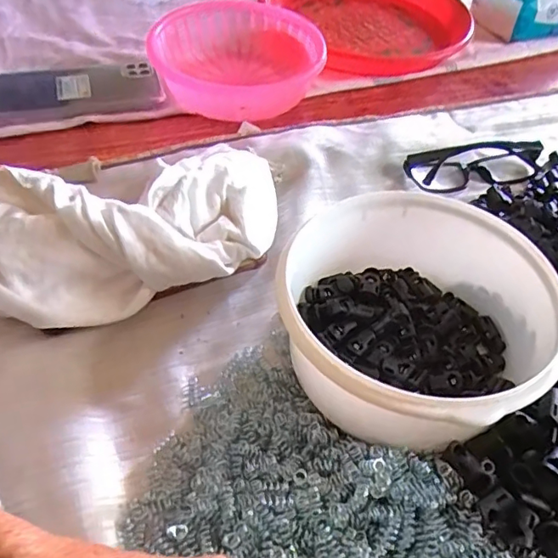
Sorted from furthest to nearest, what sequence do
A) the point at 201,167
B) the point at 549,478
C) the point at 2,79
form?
the point at 2,79 > the point at 201,167 > the point at 549,478

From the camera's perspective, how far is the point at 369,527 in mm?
263

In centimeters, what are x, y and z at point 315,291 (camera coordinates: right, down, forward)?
(2.5, 0.9, 35.8)

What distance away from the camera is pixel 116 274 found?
1.167 ft

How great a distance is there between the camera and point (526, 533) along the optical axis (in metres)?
0.251

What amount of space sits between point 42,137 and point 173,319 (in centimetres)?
29.0

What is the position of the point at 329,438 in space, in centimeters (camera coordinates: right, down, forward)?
(2.9, 9.1, 30.1)

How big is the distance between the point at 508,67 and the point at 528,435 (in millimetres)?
553

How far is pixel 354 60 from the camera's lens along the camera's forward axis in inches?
24.88

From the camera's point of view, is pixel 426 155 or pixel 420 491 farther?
pixel 426 155

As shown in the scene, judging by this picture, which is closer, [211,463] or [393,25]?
[211,463]

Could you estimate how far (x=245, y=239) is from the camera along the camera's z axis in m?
0.369

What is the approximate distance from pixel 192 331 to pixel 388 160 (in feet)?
0.788

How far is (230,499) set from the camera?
278 millimetres

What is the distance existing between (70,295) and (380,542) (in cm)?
23.8

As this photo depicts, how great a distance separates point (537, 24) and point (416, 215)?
466mm

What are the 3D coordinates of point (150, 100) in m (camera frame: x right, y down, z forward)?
(-0.136, -0.190, 0.572)

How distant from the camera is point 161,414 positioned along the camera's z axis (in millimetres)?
329

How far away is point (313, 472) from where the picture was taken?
0.939 feet

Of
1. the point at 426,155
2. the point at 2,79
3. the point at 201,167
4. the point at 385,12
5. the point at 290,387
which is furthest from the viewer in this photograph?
the point at 385,12

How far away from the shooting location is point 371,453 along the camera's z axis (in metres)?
0.283

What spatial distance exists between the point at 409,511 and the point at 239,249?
203 millimetres
